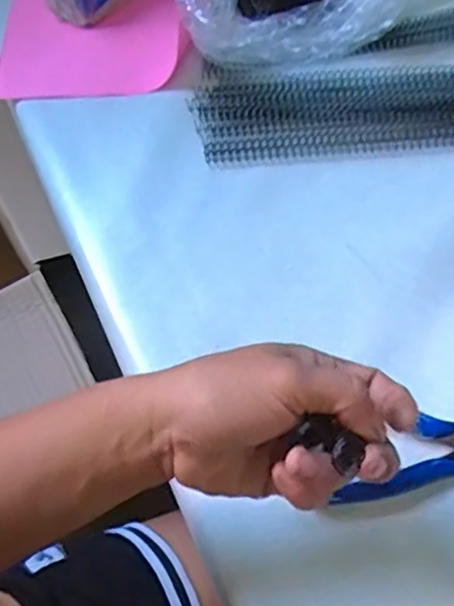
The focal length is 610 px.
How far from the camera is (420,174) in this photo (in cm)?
47.8

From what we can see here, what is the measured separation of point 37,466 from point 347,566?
0.174m

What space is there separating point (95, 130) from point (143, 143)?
4.6 centimetres

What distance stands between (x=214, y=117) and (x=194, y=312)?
0.176 m

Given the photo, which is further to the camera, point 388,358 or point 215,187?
point 215,187

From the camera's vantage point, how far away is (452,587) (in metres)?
0.347

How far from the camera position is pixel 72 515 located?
0.960ft

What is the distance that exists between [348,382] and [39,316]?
37.6 centimetres

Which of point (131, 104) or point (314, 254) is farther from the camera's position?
point (131, 104)

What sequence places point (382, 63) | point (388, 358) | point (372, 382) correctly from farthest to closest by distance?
point (382, 63), point (388, 358), point (372, 382)

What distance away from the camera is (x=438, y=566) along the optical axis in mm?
350

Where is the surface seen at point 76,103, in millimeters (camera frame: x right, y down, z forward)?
(-131, -173, 511)

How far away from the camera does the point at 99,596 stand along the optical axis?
0.476 meters

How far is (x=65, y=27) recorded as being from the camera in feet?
1.848

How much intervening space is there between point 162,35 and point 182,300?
35.9 centimetres

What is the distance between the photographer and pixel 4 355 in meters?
0.570

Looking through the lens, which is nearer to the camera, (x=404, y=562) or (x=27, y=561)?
(x=404, y=562)

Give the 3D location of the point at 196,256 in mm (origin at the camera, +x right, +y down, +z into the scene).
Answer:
(-22, -34, 440)

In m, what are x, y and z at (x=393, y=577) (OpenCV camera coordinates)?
(0.087, 0.143, 0.347)

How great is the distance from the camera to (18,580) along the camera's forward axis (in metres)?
0.480

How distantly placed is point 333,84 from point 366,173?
9.2 cm

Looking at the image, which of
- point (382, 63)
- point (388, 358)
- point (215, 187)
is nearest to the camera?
point (388, 358)

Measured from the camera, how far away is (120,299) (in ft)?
1.408
